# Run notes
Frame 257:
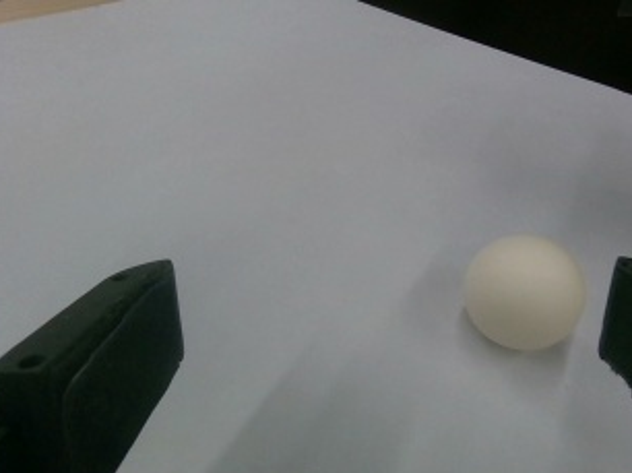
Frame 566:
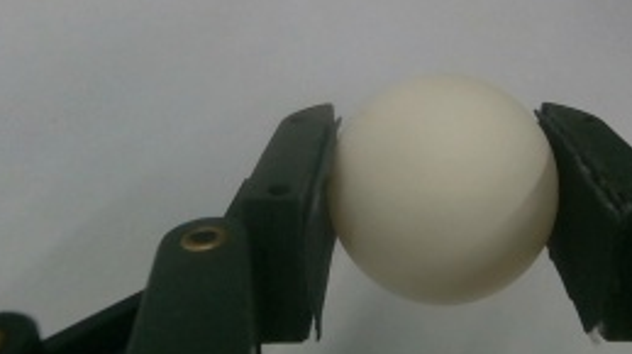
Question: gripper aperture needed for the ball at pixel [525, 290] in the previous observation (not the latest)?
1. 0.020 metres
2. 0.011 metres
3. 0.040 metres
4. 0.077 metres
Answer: 3

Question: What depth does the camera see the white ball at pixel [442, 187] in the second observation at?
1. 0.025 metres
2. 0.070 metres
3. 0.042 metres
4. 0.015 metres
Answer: 2

